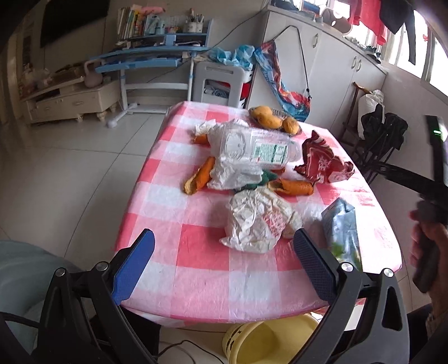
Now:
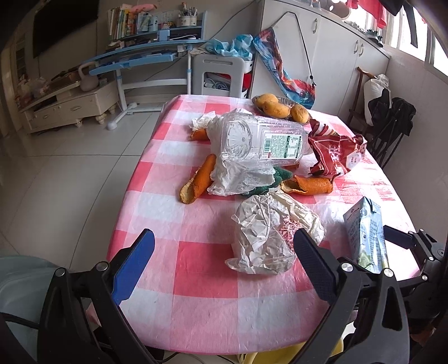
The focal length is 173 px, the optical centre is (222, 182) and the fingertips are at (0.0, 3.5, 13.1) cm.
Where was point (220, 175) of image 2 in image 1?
[218, 173]
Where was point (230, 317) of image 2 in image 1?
[222, 286]
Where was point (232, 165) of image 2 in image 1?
[228, 166]
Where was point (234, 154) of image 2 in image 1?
[230, 157]
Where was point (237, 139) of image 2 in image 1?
[234, 145]
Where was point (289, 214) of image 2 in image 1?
[272, 206]
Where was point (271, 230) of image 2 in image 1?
[256, 216]
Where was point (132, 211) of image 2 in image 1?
[143, 198]
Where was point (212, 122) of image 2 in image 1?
[213, 129]
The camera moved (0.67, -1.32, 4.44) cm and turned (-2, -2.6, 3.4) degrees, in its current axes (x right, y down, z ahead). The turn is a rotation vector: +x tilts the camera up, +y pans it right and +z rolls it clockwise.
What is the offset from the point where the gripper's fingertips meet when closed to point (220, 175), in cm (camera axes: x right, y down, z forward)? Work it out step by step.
In image 1: (218, 173)
Lens distortion: small
Corrected for the turn = (218, 173) rotated by (2, 2.6, -3.4) degrees = (225, 167)
Parallax in y = 167 - 175 = -8 px, too small to triangulate
Estimated depth ~ 19.4 cm
Right of the camera = (x - centre x) * depth / focal length = (220 - 222) * 19.4 / 173 = -0.2 cm
Down from the camera = (y - centre y) * depth / focal length = (175 - 182) * 19.4 / 173 = -0.8 cm
Offset = (right, down, depth) - fingertips = (-0.2, -0.8, 19.4) - (0.0, 3.5, 13.1) = (-0.2, -4.3, 6.3) cm
Between the fingers? no
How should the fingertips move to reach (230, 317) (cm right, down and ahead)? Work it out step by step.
In image 1: (222, 286)
Lens distortion: too large to triangulate
Estimated depth ~ 11.4 cm
Right of the camera ~ 0.6 cm
Down from the camera ~ 11.6 cm
Offset = (right, down, depth) - fingertips = (0.6, 11.6, 11.4) - (0.0, 3.5, 13.1) = (0.6, 8.1, -1.7) cm
Between the fingers? no
